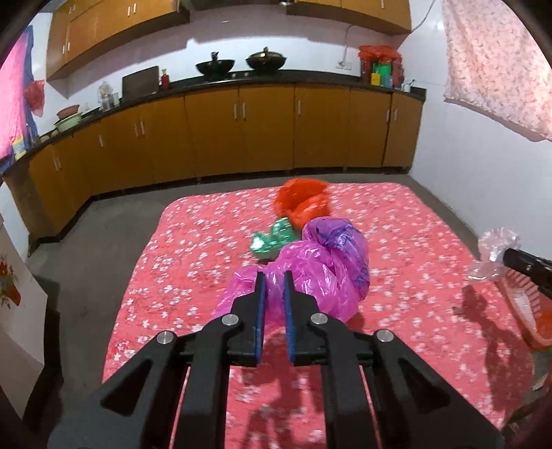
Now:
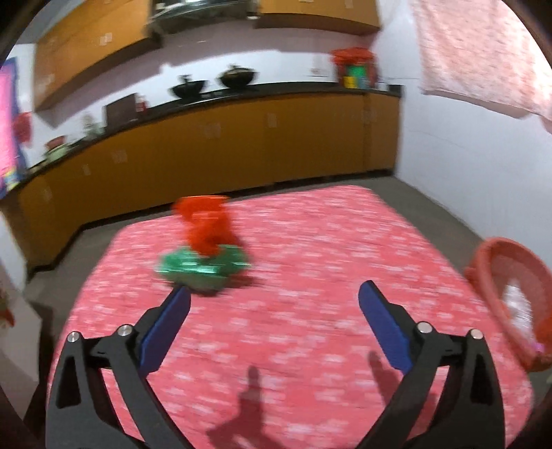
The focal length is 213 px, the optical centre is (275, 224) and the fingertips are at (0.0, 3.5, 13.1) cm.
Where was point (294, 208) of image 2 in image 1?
[357, 198]
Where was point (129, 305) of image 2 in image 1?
[209, 285]
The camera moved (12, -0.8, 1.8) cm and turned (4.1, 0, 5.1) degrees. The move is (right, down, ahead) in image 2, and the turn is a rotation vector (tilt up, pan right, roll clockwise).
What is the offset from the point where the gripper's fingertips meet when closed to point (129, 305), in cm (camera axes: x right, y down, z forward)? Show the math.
In image 1: (209, 285)
Lens distortion: too large to triangulate
Depth ~ 21.1 cm
Right of the camera ~ -18.7 cm
Down from the camera ~ 10.3 cm
From the fingertips = (right, down, depth) - fingertips = (-18.7, 10.3, 21.1) - (0.0, 3.5, 13.1) = (-18.7, 6.8, 8.0) cm
If I closed now, would that point be between the fingertips? no
